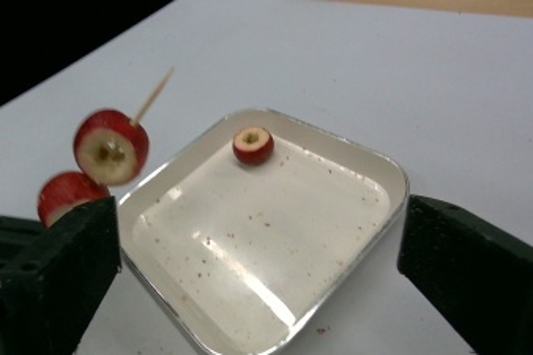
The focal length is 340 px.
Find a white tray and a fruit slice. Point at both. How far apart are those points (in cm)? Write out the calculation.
White tray: at (246, 239), depth ≈ 21.2 cm
Fruit slice: at (70, 190), depth ≈ 14.4 cm
Gap in the image plane ≈ 8.4 cm
Depth gap = 21.2 − 14.4 = 6.8 cm
Distance = √(gap in the image plane² + depth gap²) = √(8.4² + 6.8²) = 10.8 cm
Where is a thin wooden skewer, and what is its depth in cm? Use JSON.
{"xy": [131, 122], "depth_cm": 13.9}
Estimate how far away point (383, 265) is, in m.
0.18
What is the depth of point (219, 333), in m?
0.18
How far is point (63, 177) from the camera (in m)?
0.15
